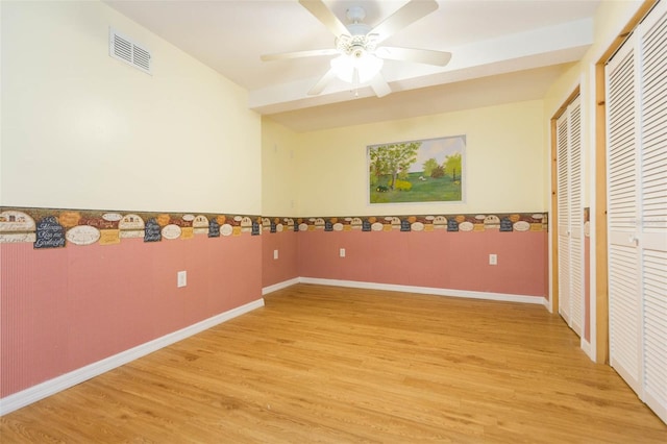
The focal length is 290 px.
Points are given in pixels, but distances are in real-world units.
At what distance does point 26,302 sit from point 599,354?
3.40 meters

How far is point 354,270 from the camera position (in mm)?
4273

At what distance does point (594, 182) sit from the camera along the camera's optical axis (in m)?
1.92

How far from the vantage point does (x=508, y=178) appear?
11.5ft

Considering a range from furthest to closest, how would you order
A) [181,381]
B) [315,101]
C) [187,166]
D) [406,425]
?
[315,101], [187,166], [181,381], [406,425]

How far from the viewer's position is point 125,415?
1.46 m

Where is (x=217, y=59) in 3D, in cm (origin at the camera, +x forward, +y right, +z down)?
(254, -101, -140)

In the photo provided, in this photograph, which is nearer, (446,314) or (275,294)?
(446,314)

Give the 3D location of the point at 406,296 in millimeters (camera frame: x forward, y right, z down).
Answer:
(3695, 926, 939)

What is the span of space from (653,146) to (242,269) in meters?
3.12

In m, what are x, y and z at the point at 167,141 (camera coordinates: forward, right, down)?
(2.29, -1.30, -0.63)

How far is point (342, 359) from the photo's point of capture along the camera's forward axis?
80.7 inches

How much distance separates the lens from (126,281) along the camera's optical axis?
2.01 m

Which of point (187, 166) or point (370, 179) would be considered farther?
point (370, 179)

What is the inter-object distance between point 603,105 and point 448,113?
6.47 feet

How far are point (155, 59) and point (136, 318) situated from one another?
1.91m

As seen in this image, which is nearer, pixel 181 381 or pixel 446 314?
pixel 181 381

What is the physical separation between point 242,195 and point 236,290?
38.6 inches

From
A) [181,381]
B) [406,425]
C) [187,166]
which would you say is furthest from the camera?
[187,166]

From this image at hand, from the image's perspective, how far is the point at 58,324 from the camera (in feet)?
5.46

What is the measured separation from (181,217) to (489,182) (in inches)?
134

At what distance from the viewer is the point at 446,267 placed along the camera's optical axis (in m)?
3.74

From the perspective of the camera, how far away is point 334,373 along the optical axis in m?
1.85
